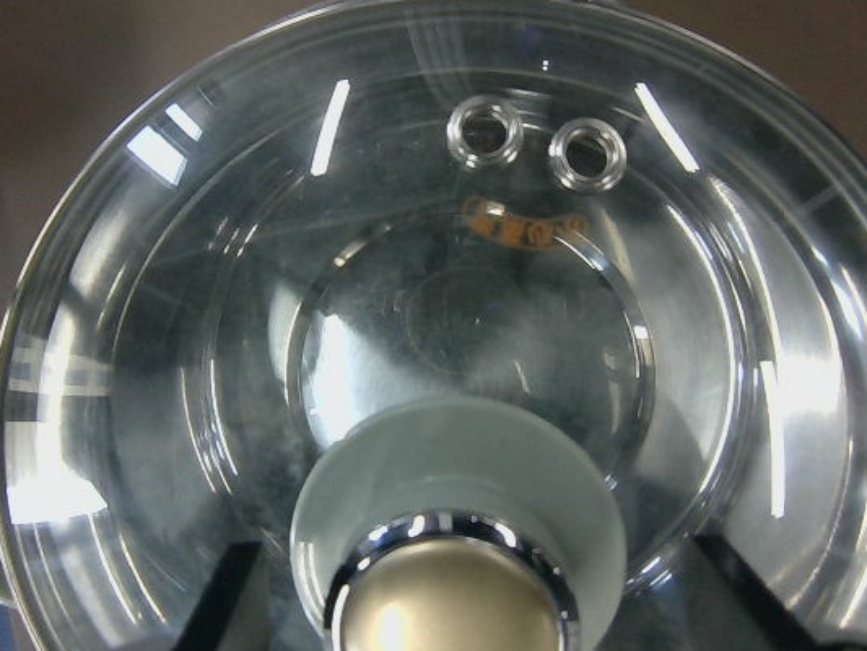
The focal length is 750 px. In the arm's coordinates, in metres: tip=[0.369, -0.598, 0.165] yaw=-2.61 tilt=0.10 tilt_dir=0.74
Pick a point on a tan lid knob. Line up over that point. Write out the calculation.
Tan lid knob: at (451, 606)
Going straight down, the gripper lands at: (470, 562)
Error right in the picture ≈ -0.002 m
Error up in the picture ≈ 0.006 m (measured parallel to the ground, though from here the point appears below the landing spot)
Picture right, in the arm's axes = (cos(yaw), sin(yaw)) = (cos(-2.61), sin(-2.61)) = (-0.862, -0.507)
Picture up, in the arm's axes = (-sin(yaw), cos(yaw)) = (0.507, -0.862)
Move = error right × picture right + error up × picture up = -0.002 × (-0.862, -0.507) + 0.006 × (0.507, -0.862) = (0.005, -0.004) m
Goal = tip + move = (0.369, -0.598) + (0.005, -0.004) = (0.374, -0.602) m
Distance to move = √(0.005² + (-0.004)²) = 0.006 m
Lined up already (within 0.02 m)? 0.006 < 0.02, so yes
